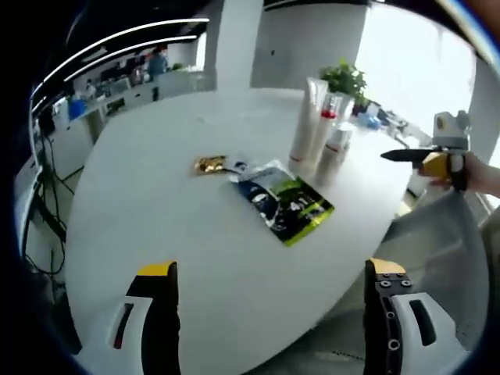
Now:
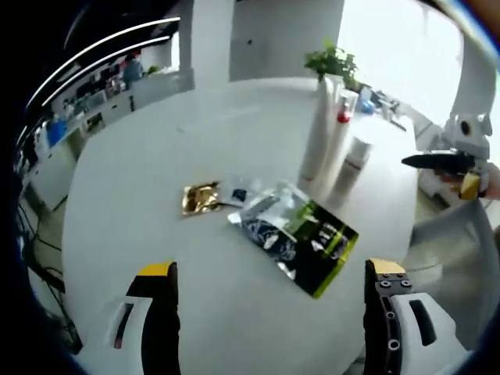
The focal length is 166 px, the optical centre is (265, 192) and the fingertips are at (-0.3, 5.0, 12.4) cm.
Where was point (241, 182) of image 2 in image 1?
[243, 158]
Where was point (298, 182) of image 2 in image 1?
[288, 162]
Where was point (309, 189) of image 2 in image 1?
[298, 169]
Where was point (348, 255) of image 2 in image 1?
[322, 221]
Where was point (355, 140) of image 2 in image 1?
[335, 129]
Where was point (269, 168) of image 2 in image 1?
[267, 152]
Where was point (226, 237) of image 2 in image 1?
[225, 193]
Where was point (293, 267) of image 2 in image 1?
[271, 217]
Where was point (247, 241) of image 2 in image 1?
[240, 195]
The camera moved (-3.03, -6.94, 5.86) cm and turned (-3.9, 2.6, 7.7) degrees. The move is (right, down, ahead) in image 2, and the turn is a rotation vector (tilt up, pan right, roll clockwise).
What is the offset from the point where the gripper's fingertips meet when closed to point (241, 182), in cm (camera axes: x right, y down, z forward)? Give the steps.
Same point in image 1: (243, 158)
Lens distortion: small
Without the rotation = (243, 158) rotated by (3.9, -2.6, -7.7) degrees = (230, 150)
Parallax in y = 150 - 182 = -32 px
Pixels from centre = 150 - 192 = -42 px
Depth = (focal length · move down - pixels from centre · move ahead) / parallax = (166 · (-6.94) - (-42) · 5.86) / (-32) = (-1152.04 - (-246.12)) / (-32) = -905.92 / (-32) = 28.3 cm
Right of the camera = (x - centre x) · depth / focal length = (241 - 265) · 28.3 / 166 = -4.1 cm
Down from the camera = (y - centre y) · depth / focal length = (182 - 192) · 28.3 / 166 = -1.7 cm
Offset = (right, down, depth) - fingertips = (-4.1, -1.7, 28.3) - (-0.3, 5.0, 12.4) = (-3.8, -6.7, 15.9) cm
If I closed now, would that point be between the fingertips? no
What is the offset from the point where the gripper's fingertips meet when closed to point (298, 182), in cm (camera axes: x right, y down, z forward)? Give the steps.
Same point in image 1: (288, 162)
Lens distortion: small
Without the rotation = (288, 162) rotated by (3.9, -2.6, -7.7) degrees = (276, 148)
Parallax in y = 148 - 182 = -34 px
Pixels from centre = 148 - 192 = -44 px
Depth = (focal length · move down - pixels from centre · move ahead) / parallax = (166 · (-6.94) - (-44) · 5.86) / (-34) = (-1152.04 - (-257.84)) / (-34) = -894.2 / (-34) = 26.3 cm
Right of the camera ≈ 5.4 cm
Down from the camera ≈ -1.5 cm
Offset = (right, down, depth) - fingertips = (5.4, -1.5, 26.3) - (-0.3, 5.0, 12.4) = (5.7, -6.5, 13.9) cm
If I closed now, would that point be between the fingertips? no
